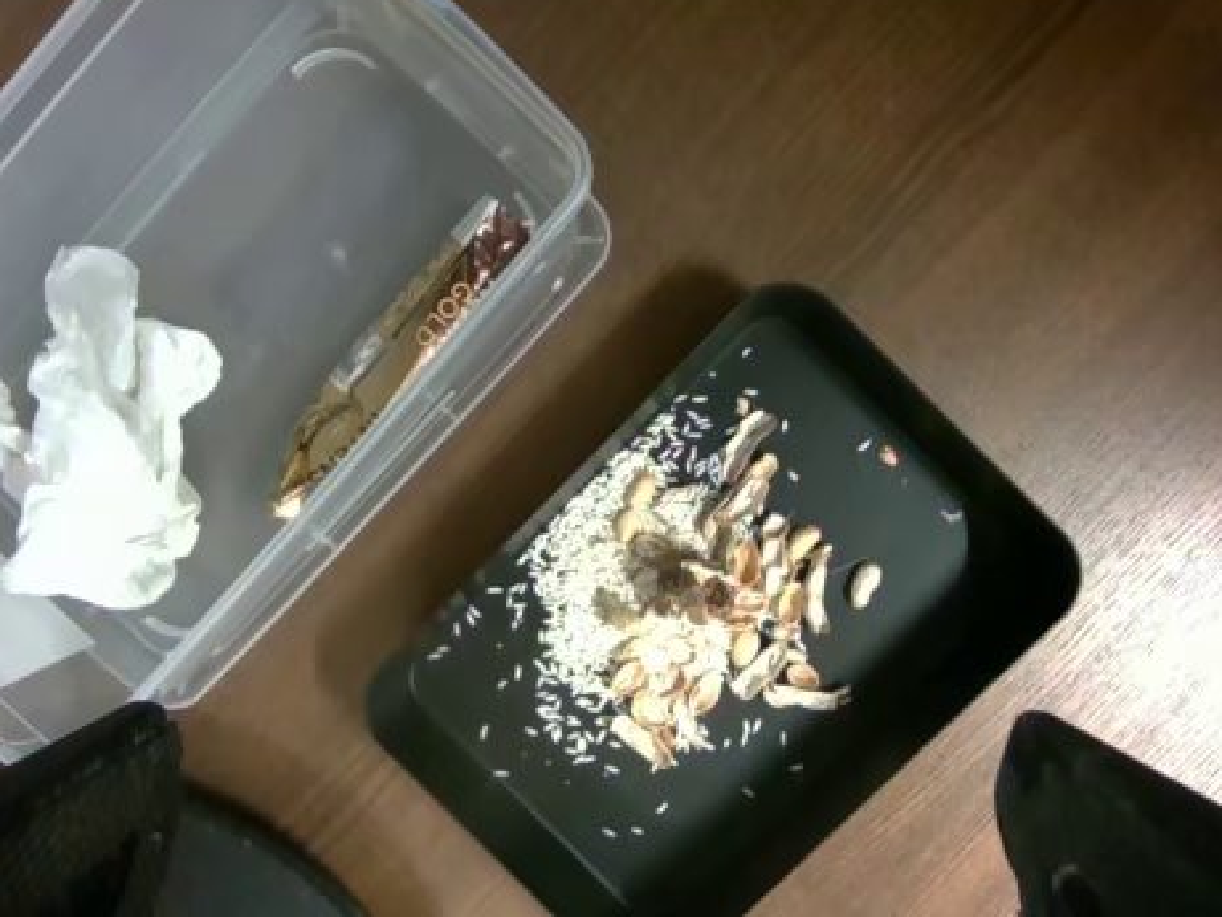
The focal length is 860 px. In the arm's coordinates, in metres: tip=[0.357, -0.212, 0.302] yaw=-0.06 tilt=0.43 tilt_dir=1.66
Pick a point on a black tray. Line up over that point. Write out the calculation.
Black tray: at (963, 531)
Going straight down, the gripper lands at: (630, 508)
Offset right in the image ≈ 0.153 m
Offset up in the image ≈ -0.009 m
Image right, in the arm's axes = (cos(yaw), sin(yaw)) = (cos(-0.06), sin(-0.06)) = (0.998, -0.060)
Image up, in the arm's axes = (-sin(yaw), cos(yaw)) = (0.060, 0.998)
Move = offset right * image right + offset up * image up = 0.153 * (0.998, -0.060) + (-0.009) * (0.060, 0.998) = (0.152, -0.018) m
New position = tip + move = (0.357, -0.212) + (0.152, -0.018) = (0.509, -0.230) m
Distance to move = sqrt(0.152^2 + (-0.018)^2) = 0.153 m
Lined up to begin with (within 0.02 m)? 0.153 >= 0.02, so no
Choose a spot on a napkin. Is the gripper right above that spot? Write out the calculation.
Napkin: at (102, 425)
Going straight down, the gripper lands at: (630, 508)
Offset right in the image ≈ -0.213 m
Offset up in the image ≈ 0.036 m
Image right, in the arm's axes = (cos(yaw), sin(yaw)) = (cos(-0.06), sin(-0.06)) = (0.998, -0.060)
Image up, in the arm's axes = (-sin(yaw), cos(yaw)) = (0.060, 0.998)
Move = offset right * image right + offset up * image up = -0.213 * (0.998, -0.060) + 0.036 * (0.060, 0.998) = (-0.210, 0.049) m
New position = tip + move = (0.357, -0.212) + (-0.210, 0.049) = (0.147, -0.163) m
Distance to move = sqrt((-0.210)^2 + 0.049^2) = 0.216 m
Lined up (within 0.02 m)? 0.216 >= 0.02, so no
